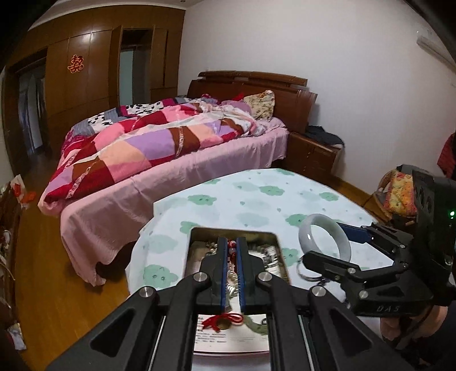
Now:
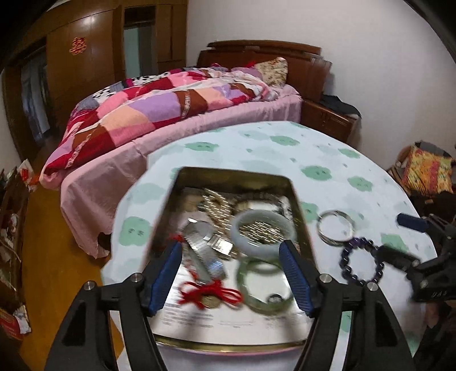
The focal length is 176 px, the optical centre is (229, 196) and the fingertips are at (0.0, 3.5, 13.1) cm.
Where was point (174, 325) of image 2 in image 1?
[199, 342]
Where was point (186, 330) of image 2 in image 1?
[208, 345]
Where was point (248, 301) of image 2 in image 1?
[249, 324]
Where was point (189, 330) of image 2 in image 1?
[210, 345]
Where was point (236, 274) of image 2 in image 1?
[239, 306]
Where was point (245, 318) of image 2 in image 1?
[247, 335]
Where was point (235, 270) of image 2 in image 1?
[238, 303]
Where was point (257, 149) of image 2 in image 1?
[248, 201]
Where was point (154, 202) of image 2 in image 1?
[170, 253]
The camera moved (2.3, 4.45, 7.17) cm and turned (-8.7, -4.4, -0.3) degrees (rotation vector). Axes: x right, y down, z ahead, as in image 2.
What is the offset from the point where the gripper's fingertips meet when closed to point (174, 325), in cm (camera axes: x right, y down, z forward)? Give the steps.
Same point in image 1: (199, 342)
Lens distortion: too large to triangulate
Estimated depth ≈ 11.7 cm
Right of the camera ≈ -4.8 cm
Down from the camera ≈ 11.2 cm
From the fingertips = (right, down, depth) − fingertips = (-4.8, 11.2, 11.7) − (0.0, 3.5, 13.1) = (-4.8, 7.7, -1.4) cm
If I closed now, would that point be between the fingertips? no
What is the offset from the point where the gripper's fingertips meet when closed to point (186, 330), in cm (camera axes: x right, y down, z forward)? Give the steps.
Same point in image 1: (208, 345)
Lens distortion: too large to triangulate
Estimated depth ≈ 11.6 cm
Right of the camera ≈ -3.8 cm
Down from the camera ≈ 11.5 cm
From the fingertips = (right, down, depth) − fingertips = (-3.8, 11.5, 11.6) − (0.0, 3.5, 13.1) = (-3.8, 8.0, -1.5) cm
If I closed now, would that point be between the fingertips? no
